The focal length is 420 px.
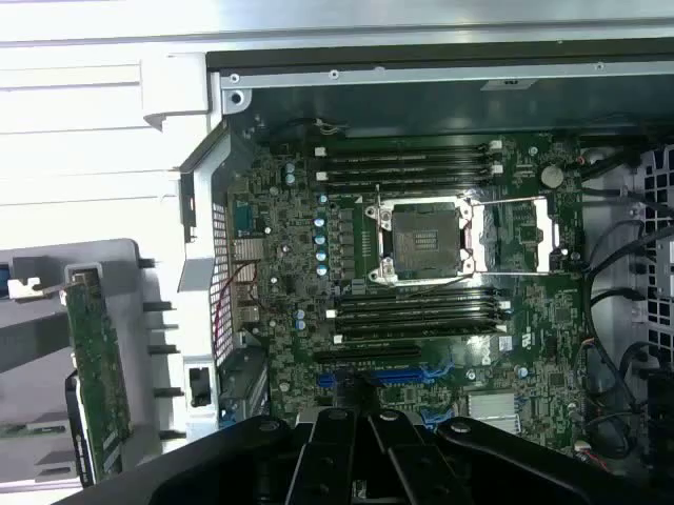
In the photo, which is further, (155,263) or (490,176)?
(155,263)

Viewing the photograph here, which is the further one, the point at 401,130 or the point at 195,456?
the point at 401,130

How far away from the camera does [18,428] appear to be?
35.2 cm

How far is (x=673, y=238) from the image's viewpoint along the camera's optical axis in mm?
289

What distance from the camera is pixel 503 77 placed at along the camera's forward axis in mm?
211

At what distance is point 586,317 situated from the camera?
36.5 cm

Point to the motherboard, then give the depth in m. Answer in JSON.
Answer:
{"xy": [421, 158], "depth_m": 0.356}

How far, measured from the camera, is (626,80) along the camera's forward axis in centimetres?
22.7

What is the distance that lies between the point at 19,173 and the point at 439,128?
1.222 ft

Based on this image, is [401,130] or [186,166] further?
[401,130]

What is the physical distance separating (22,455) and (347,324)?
0.312 m

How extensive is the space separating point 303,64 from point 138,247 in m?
0.249

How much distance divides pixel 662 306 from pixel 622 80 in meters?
0.233

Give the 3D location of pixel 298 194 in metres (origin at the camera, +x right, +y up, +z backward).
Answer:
(-0.032, 0.054, -0.355)

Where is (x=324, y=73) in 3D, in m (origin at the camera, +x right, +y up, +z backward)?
(-0.006, 0.092, -0.207)

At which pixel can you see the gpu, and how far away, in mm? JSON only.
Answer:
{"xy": [101, 369], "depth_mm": 314}

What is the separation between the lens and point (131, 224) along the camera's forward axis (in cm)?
37.2

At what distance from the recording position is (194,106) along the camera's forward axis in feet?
0.671

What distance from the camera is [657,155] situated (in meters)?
0.358
